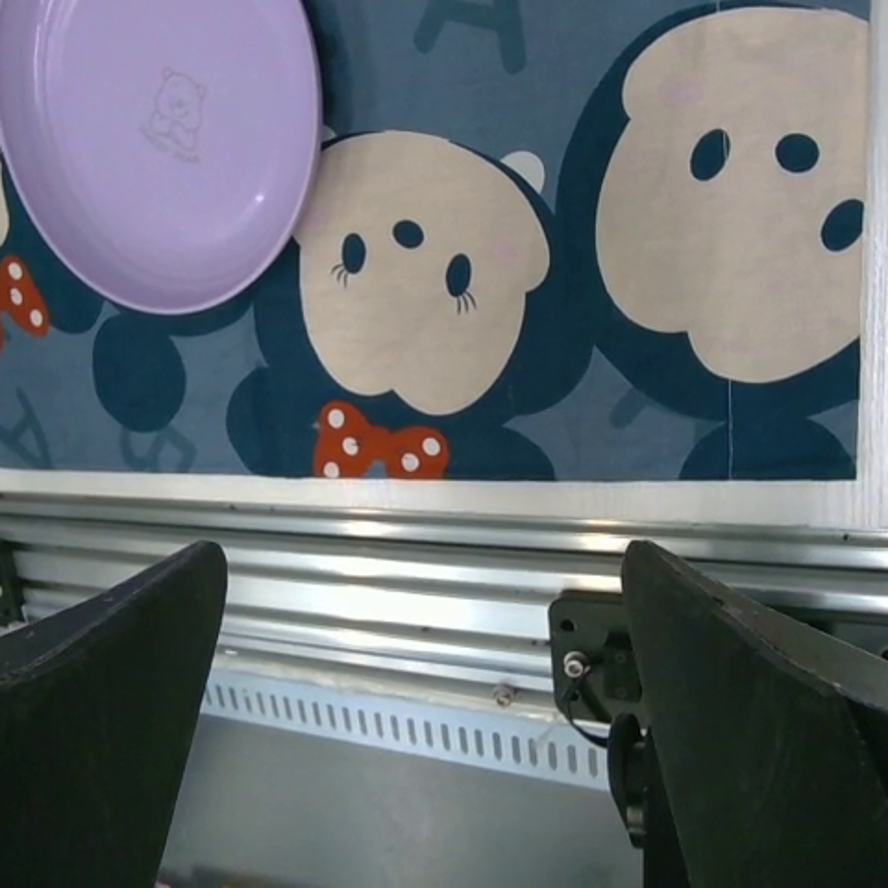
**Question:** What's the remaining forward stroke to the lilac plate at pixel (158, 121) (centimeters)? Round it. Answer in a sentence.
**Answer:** Moving straight along its axis, the tool tip reaches the level of the lilac plate at pixel (158, 121) after 29 cm.

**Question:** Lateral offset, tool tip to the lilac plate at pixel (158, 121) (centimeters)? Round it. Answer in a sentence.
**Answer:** With respect to the gripper tips, the lateral displacement of the lilac plate at pixel (158, 121) is 14 cm left.

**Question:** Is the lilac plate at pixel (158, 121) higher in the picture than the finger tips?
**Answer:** Yes.

